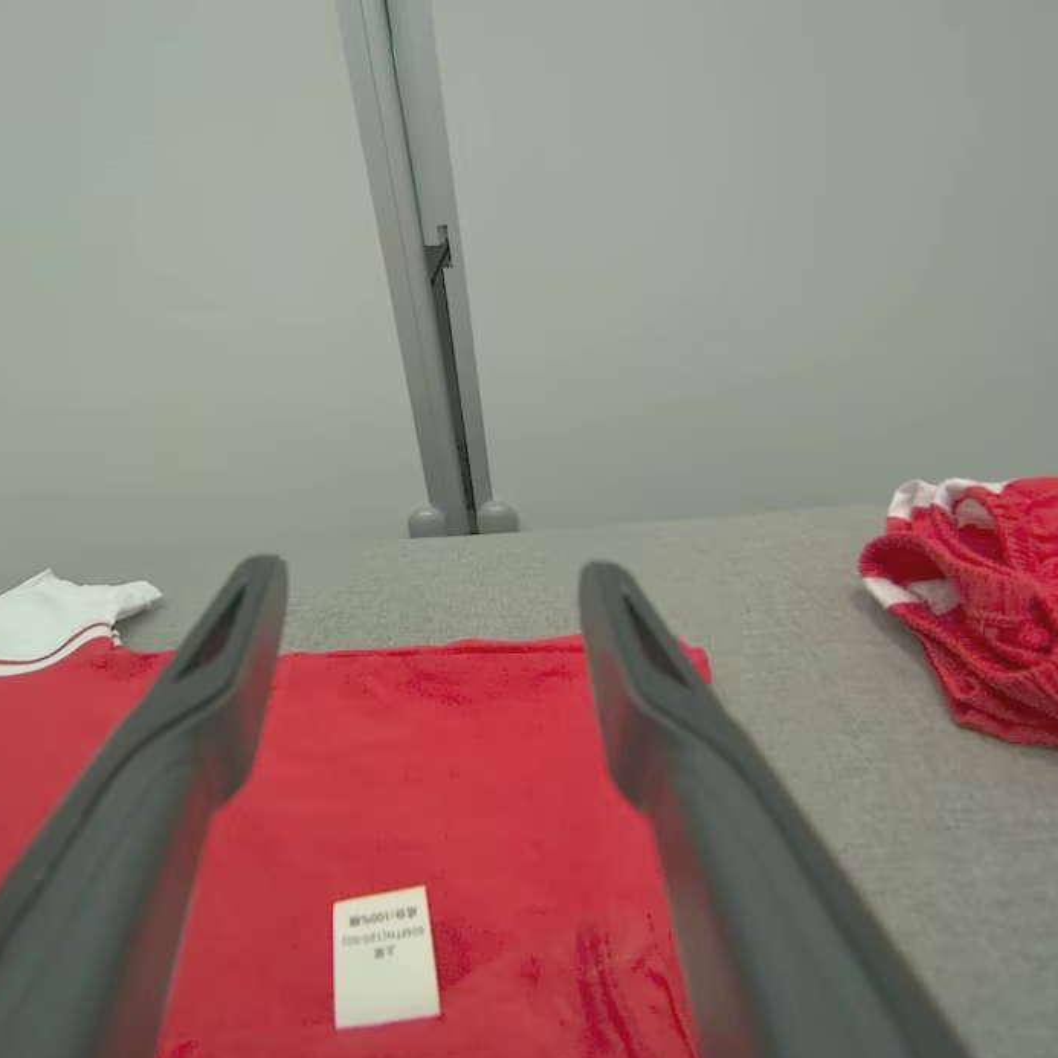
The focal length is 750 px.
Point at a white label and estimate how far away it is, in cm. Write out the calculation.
Location: (382, 925)
Edges: (334, 963), (433, 951)
Size in pixels = √((433 - 334)² + (963 - 951)²) = 100 px
Real size ≈ 2.5 cm
Depth = focal length · real size / size in pixels = 750 · 2.5 / 100 = 18.8 cm
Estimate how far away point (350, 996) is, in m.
0.182
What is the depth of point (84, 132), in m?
0.622
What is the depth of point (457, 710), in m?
0.285
